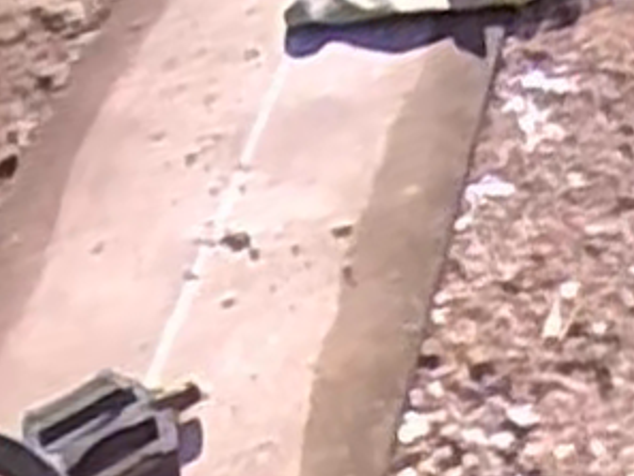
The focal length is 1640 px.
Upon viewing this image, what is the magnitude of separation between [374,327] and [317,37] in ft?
0.863

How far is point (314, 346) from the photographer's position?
0.975 meters

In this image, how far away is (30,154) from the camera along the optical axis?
3.769 feet

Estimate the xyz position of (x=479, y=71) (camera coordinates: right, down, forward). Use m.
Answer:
(0.111, -0.114, 1.119)

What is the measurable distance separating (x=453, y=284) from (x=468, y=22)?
0.801 feet

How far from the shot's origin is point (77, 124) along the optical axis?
3.788ft

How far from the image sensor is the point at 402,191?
1055 mm

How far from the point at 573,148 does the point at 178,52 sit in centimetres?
29.4

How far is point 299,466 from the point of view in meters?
0.916

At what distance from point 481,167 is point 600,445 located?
23.2 cm

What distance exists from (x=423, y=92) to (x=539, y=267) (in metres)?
0.172

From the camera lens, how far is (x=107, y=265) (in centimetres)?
104.5

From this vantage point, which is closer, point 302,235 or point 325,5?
point 302,235

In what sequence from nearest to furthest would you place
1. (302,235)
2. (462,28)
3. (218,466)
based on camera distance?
(218,466) < (302,235) < (462,28)

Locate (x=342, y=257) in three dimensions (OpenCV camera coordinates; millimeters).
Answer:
(16, 12, 1019)

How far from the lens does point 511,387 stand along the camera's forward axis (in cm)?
94.1

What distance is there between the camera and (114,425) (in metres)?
0.938

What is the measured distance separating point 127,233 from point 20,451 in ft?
0.598

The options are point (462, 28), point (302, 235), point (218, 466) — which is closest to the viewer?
point (218, 466)

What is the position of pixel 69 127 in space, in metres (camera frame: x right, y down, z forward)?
(-0.171, -0.077, 1.155)

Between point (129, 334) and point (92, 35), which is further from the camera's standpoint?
point (92, 35)

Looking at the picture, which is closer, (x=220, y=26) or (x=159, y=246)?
(x=159, y=246)

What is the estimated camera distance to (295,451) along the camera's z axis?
0.924m
